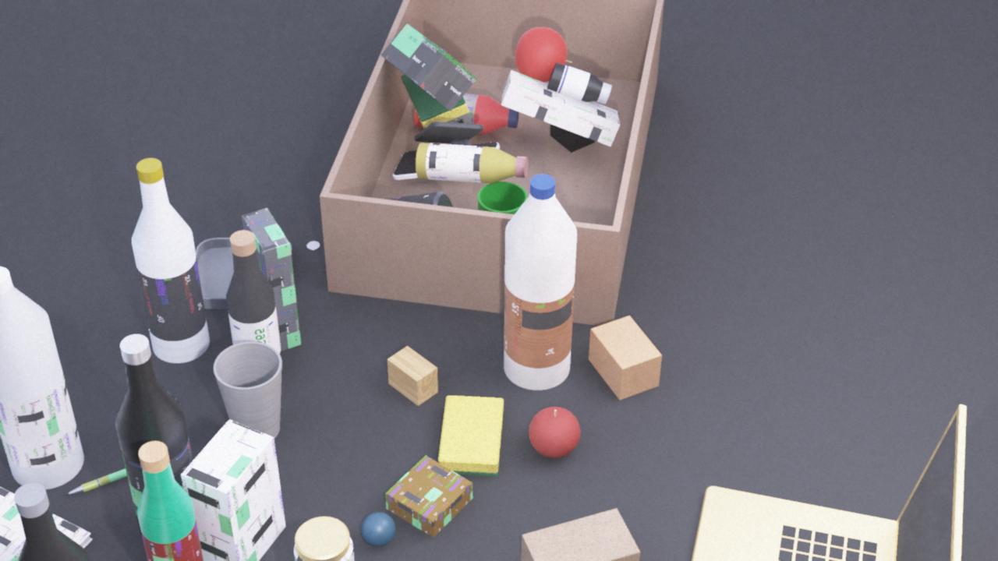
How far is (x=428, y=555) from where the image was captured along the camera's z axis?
5.989 ft

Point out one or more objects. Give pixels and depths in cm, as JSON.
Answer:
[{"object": "box", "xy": [560, 109], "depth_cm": 229.1}]

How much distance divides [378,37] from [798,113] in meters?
0.721

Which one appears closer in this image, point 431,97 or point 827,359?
point 827,359

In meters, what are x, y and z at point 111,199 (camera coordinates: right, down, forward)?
(-0.580, -0.121, 2.321)

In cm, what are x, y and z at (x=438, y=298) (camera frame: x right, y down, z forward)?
(-8.3, 2.5, 214.3)

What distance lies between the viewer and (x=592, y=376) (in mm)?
2049

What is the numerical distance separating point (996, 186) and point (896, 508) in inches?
27.14

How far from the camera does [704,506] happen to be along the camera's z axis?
1.868m

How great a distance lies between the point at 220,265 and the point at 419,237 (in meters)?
0.321

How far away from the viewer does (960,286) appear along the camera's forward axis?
2187mm

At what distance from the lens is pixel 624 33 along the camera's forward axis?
2.500m

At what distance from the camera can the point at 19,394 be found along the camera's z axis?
1.788 m

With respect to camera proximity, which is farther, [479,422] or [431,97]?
[431,97]

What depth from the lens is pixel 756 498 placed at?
187.9 centimetres

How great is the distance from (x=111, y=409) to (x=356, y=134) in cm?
51.1

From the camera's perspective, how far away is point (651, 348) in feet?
6.583

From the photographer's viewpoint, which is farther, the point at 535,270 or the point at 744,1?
the point at 744,1
